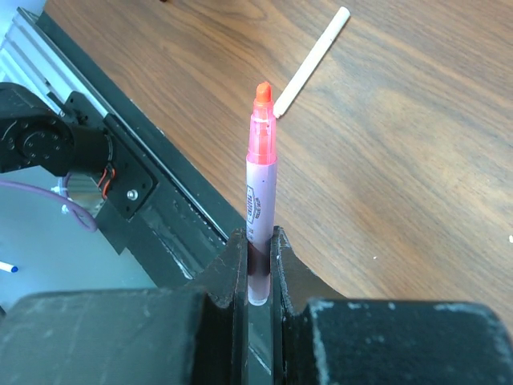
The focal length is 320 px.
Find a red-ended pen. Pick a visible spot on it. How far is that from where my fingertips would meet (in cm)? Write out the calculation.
Where the fingertips would meet: pixel (259, 235), depth ~ 14.9 cm
Red-ended pen: pixel (260, 160), depth ~ 10.5 cm
Ahead = object depth - fingertip depth = 10.5 - 14.9 = -4.4 cm
Right of the fingertips ~ 0.1 cm
Down from the fingertips ~ -3.0 cm
Distance = sqrt(ahead**2 + right**2 + down**2) = sqrt((-4.4)**2 + 0.1**2 + (-3.0)**2) = 5.3 cm
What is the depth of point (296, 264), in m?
0.10
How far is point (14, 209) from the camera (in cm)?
50.9
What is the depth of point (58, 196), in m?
0.43
